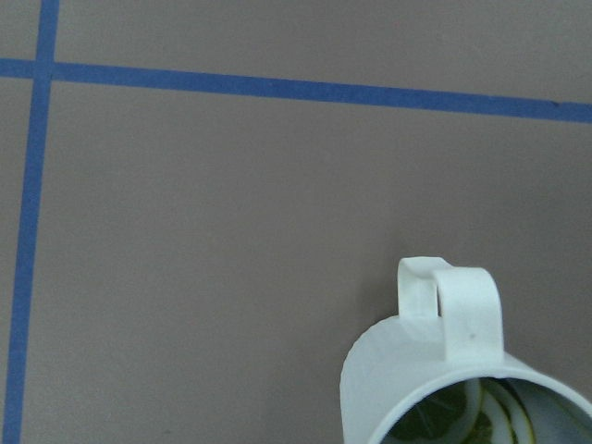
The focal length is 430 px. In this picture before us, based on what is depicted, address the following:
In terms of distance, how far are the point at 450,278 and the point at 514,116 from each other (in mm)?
117

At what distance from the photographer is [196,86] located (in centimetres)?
22.4

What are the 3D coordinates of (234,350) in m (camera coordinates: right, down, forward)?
(-0.032, 0.065, 0.222)

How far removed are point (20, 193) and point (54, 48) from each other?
79 mm

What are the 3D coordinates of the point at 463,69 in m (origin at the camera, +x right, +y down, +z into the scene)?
(0.085, -0.079, 0.218)

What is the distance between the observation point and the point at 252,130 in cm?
22.2

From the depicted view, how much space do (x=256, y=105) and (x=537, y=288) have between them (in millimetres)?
170

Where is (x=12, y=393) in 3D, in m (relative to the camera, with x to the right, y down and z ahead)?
(-0.150, 0.089, 0.226)

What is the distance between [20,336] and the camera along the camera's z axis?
8.90 inches

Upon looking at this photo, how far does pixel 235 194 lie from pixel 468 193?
11.9 centimetres

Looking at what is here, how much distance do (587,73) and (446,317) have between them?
0.533 feet

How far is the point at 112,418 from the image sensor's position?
0.734 feet

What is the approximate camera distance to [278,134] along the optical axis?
0.728 ft

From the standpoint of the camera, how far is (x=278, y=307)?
0.725 ft

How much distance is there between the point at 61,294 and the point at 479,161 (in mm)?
227

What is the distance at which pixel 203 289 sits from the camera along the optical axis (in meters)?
0.22

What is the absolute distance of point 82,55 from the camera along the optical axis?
0.23 meters

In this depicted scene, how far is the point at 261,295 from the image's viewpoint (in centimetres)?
22.1
